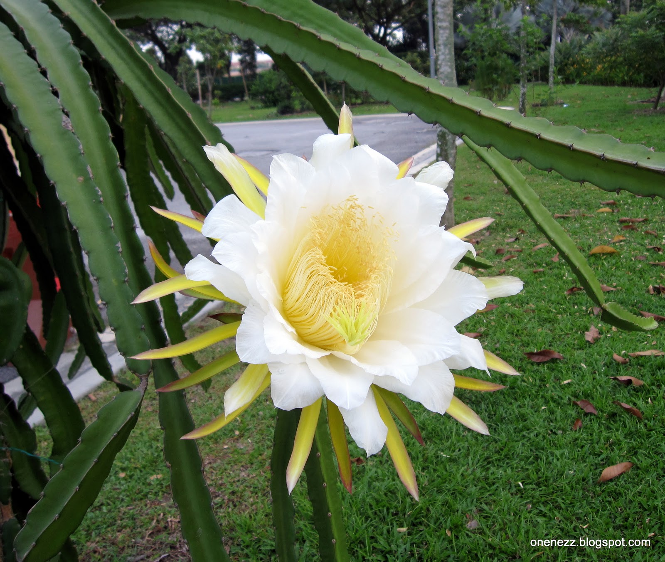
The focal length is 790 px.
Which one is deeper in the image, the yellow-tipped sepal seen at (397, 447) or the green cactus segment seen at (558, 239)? The green cactus segment
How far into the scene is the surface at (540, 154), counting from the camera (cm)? 59.4 cm
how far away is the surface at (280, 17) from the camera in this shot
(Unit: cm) 67.0 cm
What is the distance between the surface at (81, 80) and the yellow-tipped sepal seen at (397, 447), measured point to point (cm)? 38.2 cm
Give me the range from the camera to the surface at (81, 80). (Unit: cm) 63.6 cm
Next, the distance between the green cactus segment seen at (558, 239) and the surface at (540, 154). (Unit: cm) 8.1 cm
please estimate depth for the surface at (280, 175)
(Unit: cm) 52.6 cm
